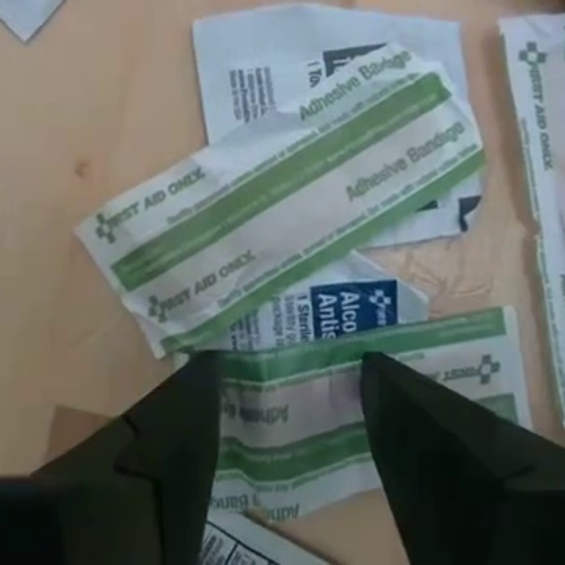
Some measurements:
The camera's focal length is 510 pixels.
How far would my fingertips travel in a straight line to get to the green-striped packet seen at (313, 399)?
7 mm
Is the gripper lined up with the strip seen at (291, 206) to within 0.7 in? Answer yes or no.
no
